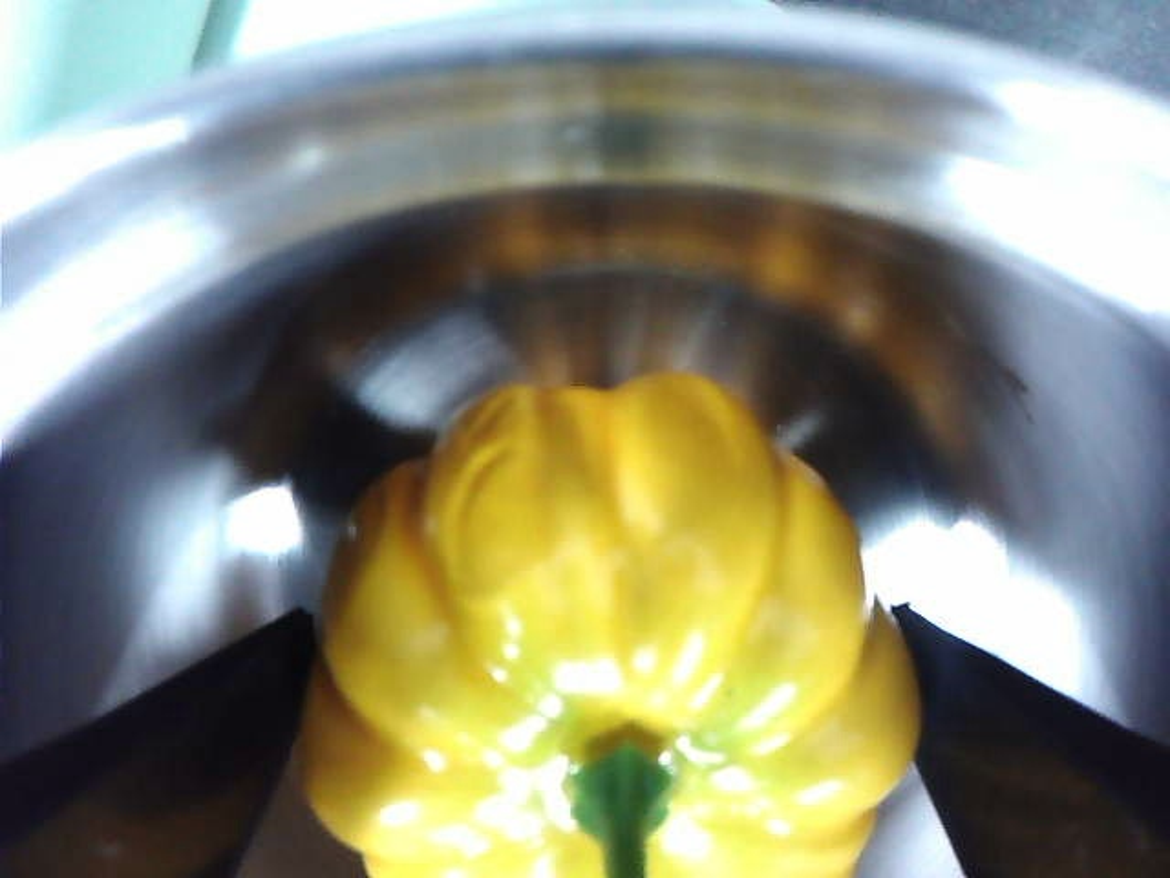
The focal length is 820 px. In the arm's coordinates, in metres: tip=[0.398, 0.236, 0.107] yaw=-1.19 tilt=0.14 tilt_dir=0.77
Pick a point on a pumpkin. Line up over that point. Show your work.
Pumpkin: at (615, 622)
Going straight down, the gripper lands at: (606, 634)
Offset right in the image ≈ 0.001 m
Offset up in the image ≈ 0.020 m
Image right, in the arm's axes = (cos(yaw), sin(yaw)) = (cos(-1.19), sin(-1.19)) = (0.372, -0.928)
Image up, in the arm's axes = (-sin(yaw), cos(yaw)) = (0.928, 0.372)
Move = offset right × image right + offset up × image up = 0.001 × (0.372, -0.928) + 0.020 × (0.928, 0.372) = (0.019, 0.007) m
New position = tip + move = (0.398, 0.236) + (0.019, 0.007) = (0.417, 0.243) m
Length of the move = √(0.019² + 0.007²) = 0.02025 m
Already lined up (within 0.02 m)? 0.02025 ≥ 0.02, so no
